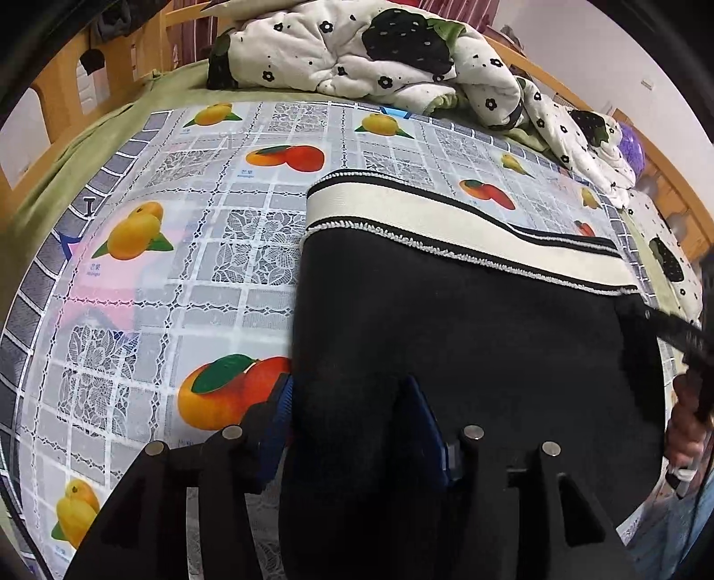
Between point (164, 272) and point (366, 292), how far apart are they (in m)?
0.156

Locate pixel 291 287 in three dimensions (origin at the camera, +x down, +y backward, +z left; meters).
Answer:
(-0.015, -0.183, 0.042)

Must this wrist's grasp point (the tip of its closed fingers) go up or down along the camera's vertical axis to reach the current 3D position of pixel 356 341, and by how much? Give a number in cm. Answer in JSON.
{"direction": "up", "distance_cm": 2.1}

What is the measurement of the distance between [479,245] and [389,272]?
0.196 feet

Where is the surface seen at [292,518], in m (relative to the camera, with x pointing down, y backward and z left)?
(0.080, -0.080, 0.023)

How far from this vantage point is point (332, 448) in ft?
0.319

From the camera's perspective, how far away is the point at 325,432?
0.329 feet

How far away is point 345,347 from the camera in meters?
0.115

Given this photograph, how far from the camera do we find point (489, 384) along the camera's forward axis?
0.387 feet

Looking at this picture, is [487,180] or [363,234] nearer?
[363,234]

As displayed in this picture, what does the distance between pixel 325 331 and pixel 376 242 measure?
0.051 meters

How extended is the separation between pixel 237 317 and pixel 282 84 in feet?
1.572

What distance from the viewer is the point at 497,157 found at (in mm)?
374

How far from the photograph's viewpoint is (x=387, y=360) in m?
0.116

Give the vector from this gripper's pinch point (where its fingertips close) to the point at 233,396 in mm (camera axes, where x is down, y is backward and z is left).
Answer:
(15, -10, 68)

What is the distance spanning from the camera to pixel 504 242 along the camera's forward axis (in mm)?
147

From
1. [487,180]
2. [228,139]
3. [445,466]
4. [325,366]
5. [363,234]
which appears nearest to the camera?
[445,466]

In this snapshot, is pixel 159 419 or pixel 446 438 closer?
pixel 446 438

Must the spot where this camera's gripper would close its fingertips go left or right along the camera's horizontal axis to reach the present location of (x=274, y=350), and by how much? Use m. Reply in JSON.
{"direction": "left", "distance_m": 0.047}

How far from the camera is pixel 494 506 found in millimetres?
42

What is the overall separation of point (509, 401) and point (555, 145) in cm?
74.2

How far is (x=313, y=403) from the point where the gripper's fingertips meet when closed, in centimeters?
2.9

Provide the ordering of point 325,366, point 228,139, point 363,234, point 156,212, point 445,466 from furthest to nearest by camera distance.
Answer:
1. point 228,139
2. point 156,212
3. point 363,234
4. point 325,366
5. point 445,466

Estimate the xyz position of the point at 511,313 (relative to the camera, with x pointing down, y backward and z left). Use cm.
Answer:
(0.2, -13.4, -8.8)

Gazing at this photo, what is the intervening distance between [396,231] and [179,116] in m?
0.407

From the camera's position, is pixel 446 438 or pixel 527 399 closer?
pixel 446 438

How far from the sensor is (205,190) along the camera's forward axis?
217 millimetres
